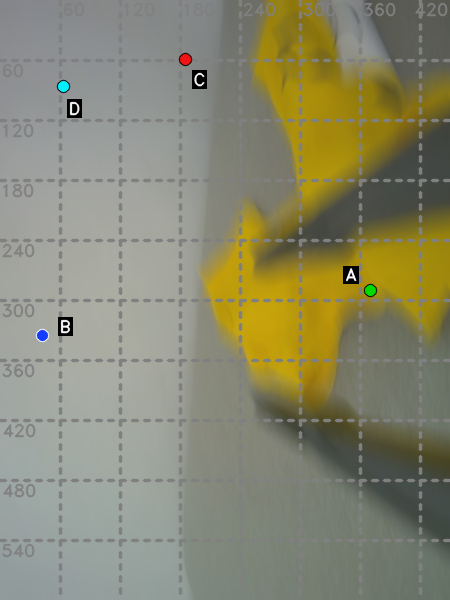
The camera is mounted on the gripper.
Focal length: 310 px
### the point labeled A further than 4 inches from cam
yep

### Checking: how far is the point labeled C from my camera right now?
24.9 inches

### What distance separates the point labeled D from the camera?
19.2 inches

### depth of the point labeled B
17.6 inches

